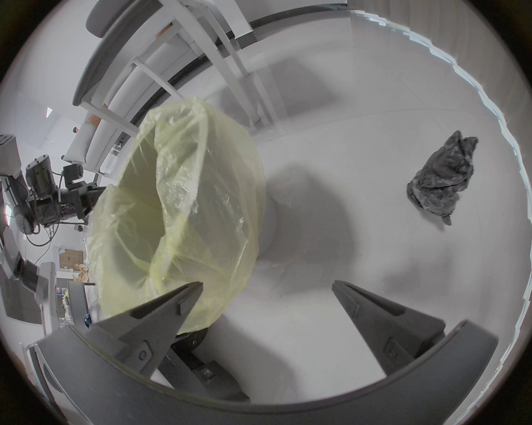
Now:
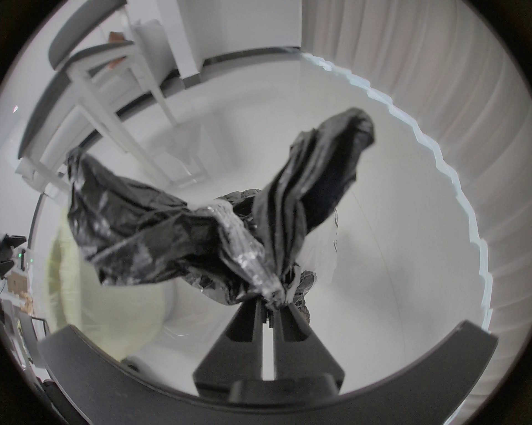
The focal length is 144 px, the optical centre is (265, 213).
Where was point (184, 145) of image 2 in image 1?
[263, 89]
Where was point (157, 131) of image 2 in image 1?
[224, 85]
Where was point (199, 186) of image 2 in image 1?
[295, 118]
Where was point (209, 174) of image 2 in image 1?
[304, 108]
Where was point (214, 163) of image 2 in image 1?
[306, 99]
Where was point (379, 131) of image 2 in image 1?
out of view
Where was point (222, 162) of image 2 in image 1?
[315, 97]
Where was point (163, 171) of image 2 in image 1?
[246, 112]
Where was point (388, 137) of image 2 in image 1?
out of view
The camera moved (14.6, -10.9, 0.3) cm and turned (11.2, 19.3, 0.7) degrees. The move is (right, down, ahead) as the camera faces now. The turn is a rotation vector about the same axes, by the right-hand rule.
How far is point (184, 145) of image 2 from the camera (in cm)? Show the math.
In image 1: (263, 89)
Lens distortion: too large to triangulate
Depth by eye ~ 48.0 cm
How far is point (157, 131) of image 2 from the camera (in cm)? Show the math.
In image 1: (224, 85)
Lens distortion: too large to triangulate
Depth by eye ~ 56.2 cm
